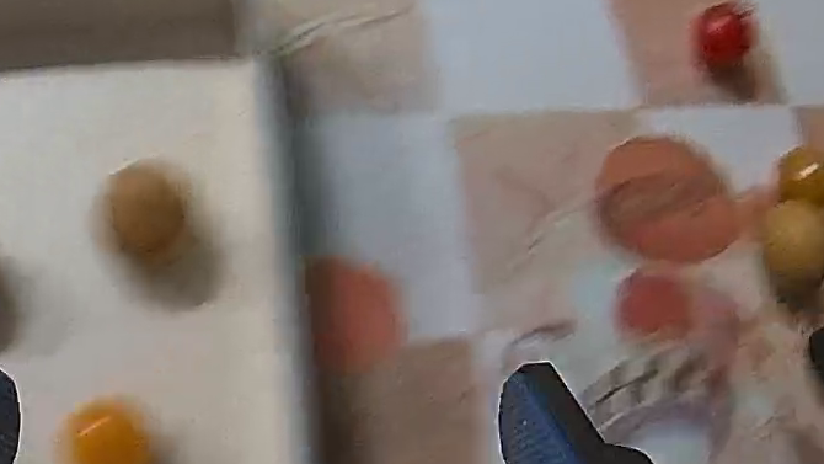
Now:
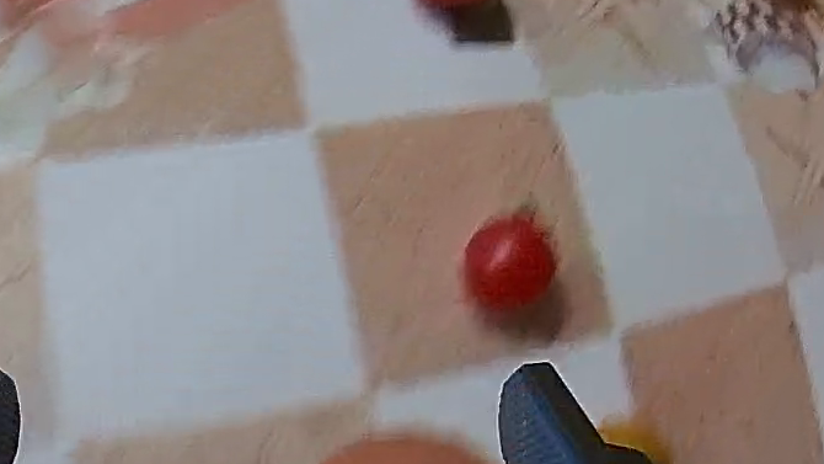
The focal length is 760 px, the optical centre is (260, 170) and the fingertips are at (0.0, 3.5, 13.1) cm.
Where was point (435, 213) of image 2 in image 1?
[669, 10]
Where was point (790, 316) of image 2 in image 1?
out of view
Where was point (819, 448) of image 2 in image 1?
out of view
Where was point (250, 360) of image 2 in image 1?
[563, 78]
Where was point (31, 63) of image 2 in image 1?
out of view
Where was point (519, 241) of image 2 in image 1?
[730, 19]
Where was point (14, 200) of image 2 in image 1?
out of view
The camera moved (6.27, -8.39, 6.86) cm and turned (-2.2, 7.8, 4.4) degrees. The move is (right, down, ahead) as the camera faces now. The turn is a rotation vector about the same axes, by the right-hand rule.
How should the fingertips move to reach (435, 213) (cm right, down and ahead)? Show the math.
In image 1: (669, 10)
Lens distortion: too large to triangulate
Depth by eye: about 17.7 cm
Right of the camera = (x - centre x) * depth / focal length = (435 - 260) * 17.7 / 760 = 4.1 cm
Down from the camera = (y - centre y) * depth / focal length = (213 - 170) * 17.7 / 760 = 1.0 cm
From the fingertips = (right, down, depth) - fingertips = (4.1, 1.0, 17.7) - (0.0, 3.5, 13.1) = (4.1, -2.5, 4.6) cm
Between the fingers? no
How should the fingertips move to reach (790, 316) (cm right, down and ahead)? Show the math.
In image 1: out of view, so can't triangulate
Depth by eye: about 17.7 cm
Right of the camera: about 15.2 cm
Down from the camera: about 4.2 cm
From the fingertips = (right, down, depth) - fingertips = (15.2, 4.2, 17.7) - (0.0, 3.5, 13.1) = (15.2, 0.7, 4.6) cm
Between the fingers? no
